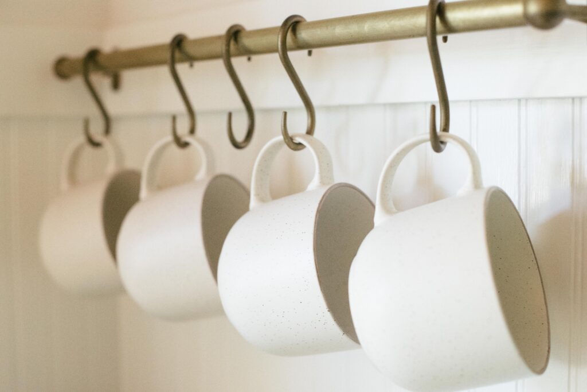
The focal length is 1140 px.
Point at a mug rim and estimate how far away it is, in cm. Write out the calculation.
Pixel: (497, 291)
Edge pixels: (492, 186), (537, 374)
Span in the image = √((537 - 492)² + (374 - 186)²) = 193 px
Actual span ≈ 9.2 cm
Distance = focal length · actual span / span in the image = 1140 · 9.2 / 193 = 54.3 cm
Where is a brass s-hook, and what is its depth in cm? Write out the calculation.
Pixel: (295, 82)
Edge pixels: (287, 18), (301, 148)
Span in the image = √((301 - 287)² + (148 - 18)²) = 131 px
Actual span ≈ 7.2 cm
Distance = focal length · actual span / span in the image = 1140 · 7.2 / 131 = 62.7 cm
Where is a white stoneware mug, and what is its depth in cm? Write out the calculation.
Pixel: (294, 260)
Edge pixels: (280, 353), (313, 138)
Span in the image = √((313 - 280)² + (353 - 138)²) = 218 px
Actual span ≈ 11.7 cm
Distance = focal length · actual span / span in the image = 1140 · 11.7 / 218 = 61.2 cm
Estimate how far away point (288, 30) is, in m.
0.62
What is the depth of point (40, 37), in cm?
82.7
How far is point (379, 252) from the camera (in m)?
0.55
